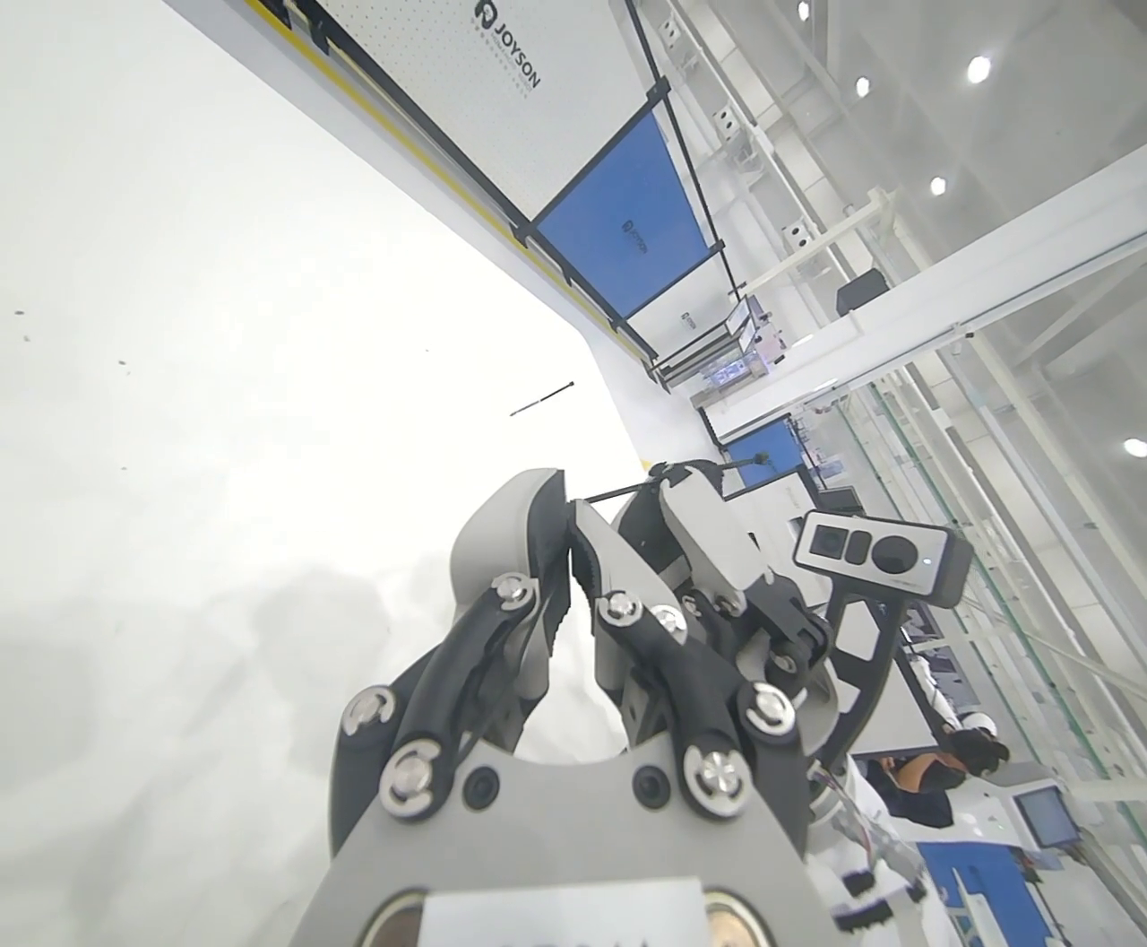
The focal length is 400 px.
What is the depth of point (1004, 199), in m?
2.80
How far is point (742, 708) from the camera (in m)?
0.07
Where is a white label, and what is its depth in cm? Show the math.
Location: (634, 912)
Edge pixels: (423, 912), (704, 912)
Size in pixels = 704 − 423 = 281 px
True size ≈ 3.4 cm
Depth = focal length × true size ÷ size in pixels = 400 × 3.4 ÷ 281 = 4.8 cm
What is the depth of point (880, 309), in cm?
256.6
